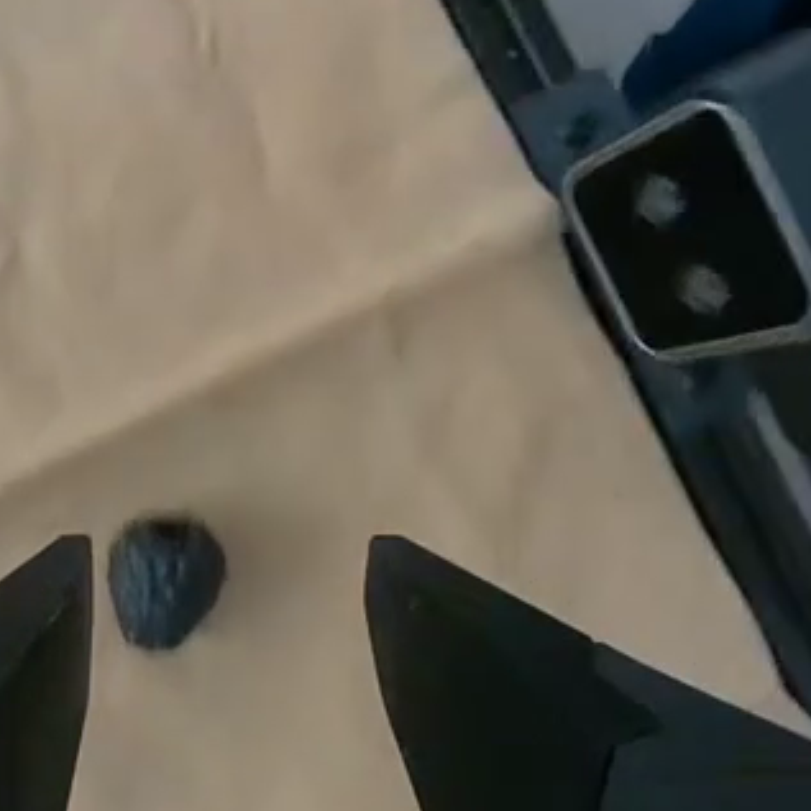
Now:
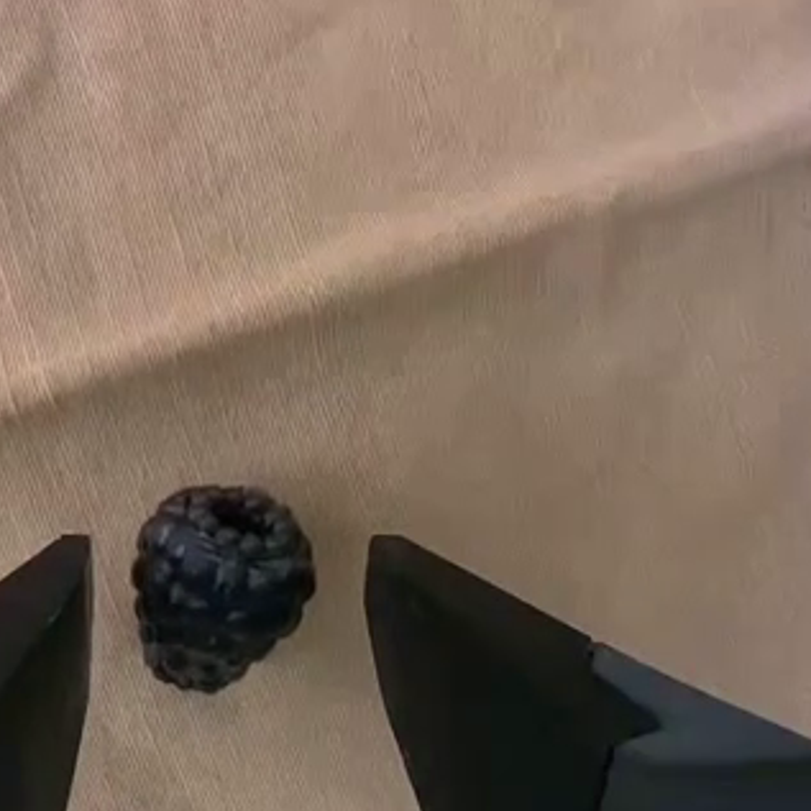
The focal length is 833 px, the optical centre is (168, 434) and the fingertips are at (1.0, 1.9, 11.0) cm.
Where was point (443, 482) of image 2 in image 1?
[308, 492]
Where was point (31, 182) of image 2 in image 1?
[13, 337]
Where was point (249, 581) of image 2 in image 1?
[177, 567]
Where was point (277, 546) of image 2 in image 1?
[196, 544]
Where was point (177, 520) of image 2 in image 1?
[130, 536]
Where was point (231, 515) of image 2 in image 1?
[164, 527]
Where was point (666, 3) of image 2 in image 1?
[403, 170]
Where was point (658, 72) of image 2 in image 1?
[406, 214]
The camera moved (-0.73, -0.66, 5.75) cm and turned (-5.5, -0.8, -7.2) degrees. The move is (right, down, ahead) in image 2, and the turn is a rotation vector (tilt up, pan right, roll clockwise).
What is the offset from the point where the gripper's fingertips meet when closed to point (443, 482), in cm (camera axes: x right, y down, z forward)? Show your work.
Same point in image 1: (308, 492)
Lens distortion: small
With the camera's turn undone = (308, 492) rotated by (5.5, 0.8, 7.2) degrees = (316, 430)
Disparity in x = 316 − 443 = -127 px
Pixels from centre = 316 − 168 = 148 px
Depth = (focal length × move right − pixels from centre × move ahead) ÷ disparity = (833 × (-0.73) − 148 × 5.75) ÷ (-127) = (-608.09 − 851) ÷ (-127) = -1459.09 ÷ (-127) = 11.5 cm
Right of the camera = (x − centre x) × depth ÷ focal length = (443 − 168) × 11.5 ÷ 833 = 3.8 cm
Down from the camera = (y − centre y) × depth ÷ focal length = (482 − 434) × 11.5 ÷ 833 = 0.7 cm
Offset = (right, down, depth) − fingertips = (3.8, 0.7, 11.5) − (1.0, 1.9, 11.0) = (2.8, -1.2, 0.5) cm
Between the fingers? maybe
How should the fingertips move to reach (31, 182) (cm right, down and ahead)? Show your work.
Same point in image 1: (13, 337)
Lens distortion: small
With the camera's turn undone = (13, 337) rotated by (5.5, 0.8, 7.2) degrees = (41, 237)
Disparity in y = 237 − 182 = 55 px
Pixels from centre = 237 − 434 = -197 px
Depth = (focal length × move down − pixels from centre × move ahead) ÷ disparity = (833 × (-0.66) − (-197) × 5.75) ÷ 55 = (-549.78 − (-1132.75)) ÷ 55 = 582.97 ÷ 55 = 10.6 cm
Right of the camera = (x − centre x) × depth ÷ focal length = (31 − 168) × 10.6 ÷ 833 = -1.7 cm
Down from the camera = (y − centre y) × depth ÷ focal length = (182 − 434) × 10.6 ÷ 833 = -3.2 cm
Offset = (right, down, depth) − fingertips = (-1.7, -3.2, 10.6) − (1.0, 1.9, 11.0) = (-2.7, -5.1, -0.4) cm
Between the fingers? no
